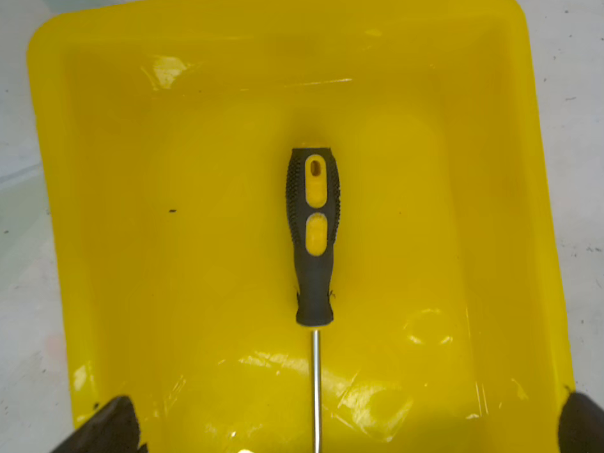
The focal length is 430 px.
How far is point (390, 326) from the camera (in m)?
0.229
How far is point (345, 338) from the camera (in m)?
0.225
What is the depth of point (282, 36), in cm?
16.3
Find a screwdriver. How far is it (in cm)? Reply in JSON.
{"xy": [314, 240], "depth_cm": 20.2}
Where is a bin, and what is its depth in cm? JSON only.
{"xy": [536, 206], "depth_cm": 17.1}
